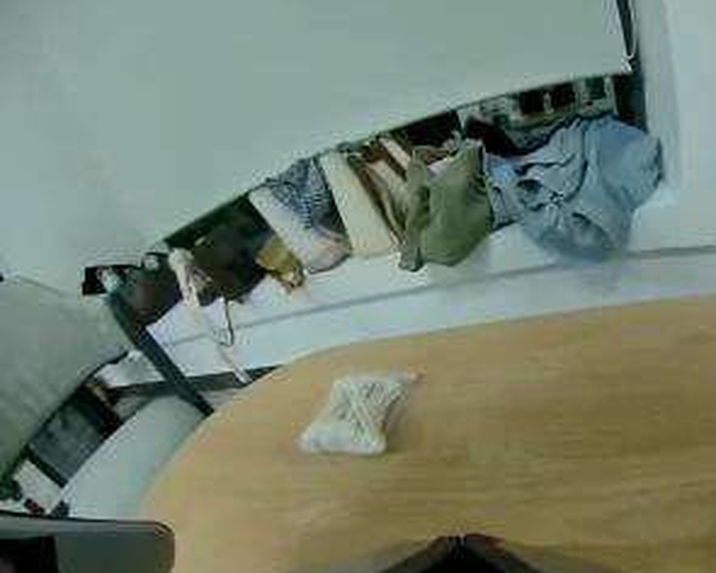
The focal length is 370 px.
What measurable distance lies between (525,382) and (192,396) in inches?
19.73

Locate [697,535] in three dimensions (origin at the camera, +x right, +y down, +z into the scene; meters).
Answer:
(0.172, 0.128, 0.109)

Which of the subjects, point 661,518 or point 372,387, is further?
point 372,387

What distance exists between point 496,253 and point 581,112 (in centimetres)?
50.4

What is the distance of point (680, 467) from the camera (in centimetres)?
14.4

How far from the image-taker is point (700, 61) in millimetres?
405

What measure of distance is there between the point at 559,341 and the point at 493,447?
0.121 metres

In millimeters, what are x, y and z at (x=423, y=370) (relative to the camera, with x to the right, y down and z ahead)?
(60, 79, 337)

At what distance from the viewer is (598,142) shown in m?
0.655

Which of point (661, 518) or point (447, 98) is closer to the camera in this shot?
point (661, 518)

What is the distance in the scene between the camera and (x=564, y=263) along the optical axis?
698 millimetres

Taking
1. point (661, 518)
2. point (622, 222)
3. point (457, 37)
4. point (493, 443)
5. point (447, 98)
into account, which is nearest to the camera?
point (661, 518)

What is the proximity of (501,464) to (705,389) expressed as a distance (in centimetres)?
16.0

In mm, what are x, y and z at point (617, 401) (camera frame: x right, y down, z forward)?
(179, 78, 205)

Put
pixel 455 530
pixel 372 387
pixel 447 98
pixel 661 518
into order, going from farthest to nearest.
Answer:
1. pixel 447 98
2. pixel 372 387
3. pixel 455 530
4. pixel 661 518

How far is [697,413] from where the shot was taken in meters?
0.163

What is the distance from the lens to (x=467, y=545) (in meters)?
0.083

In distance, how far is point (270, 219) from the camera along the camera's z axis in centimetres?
92.9

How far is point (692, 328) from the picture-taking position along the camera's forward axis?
8.64 inches

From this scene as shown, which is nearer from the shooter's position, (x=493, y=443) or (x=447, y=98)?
(x=493, y=443)

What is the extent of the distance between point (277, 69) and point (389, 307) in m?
0.689

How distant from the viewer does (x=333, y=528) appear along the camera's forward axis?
0.760 ft

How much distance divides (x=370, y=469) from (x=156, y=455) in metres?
0.356
